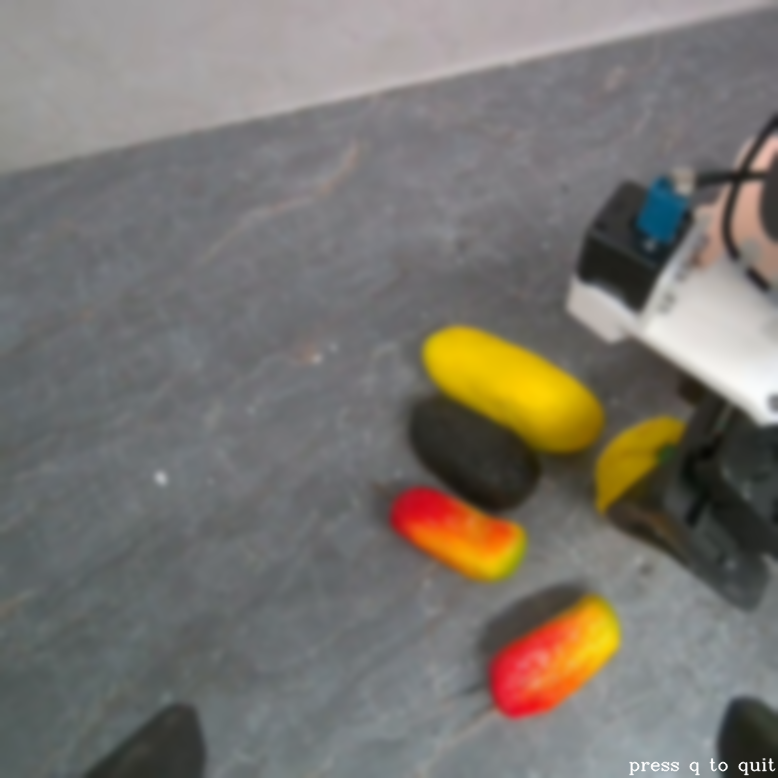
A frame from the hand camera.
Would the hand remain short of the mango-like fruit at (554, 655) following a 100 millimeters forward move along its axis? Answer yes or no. Yes.
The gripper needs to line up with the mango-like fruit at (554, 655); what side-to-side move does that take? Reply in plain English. Measured left/right from the fingertips, the mango-like fruit at (554, 655) sits 50 millimeters right.
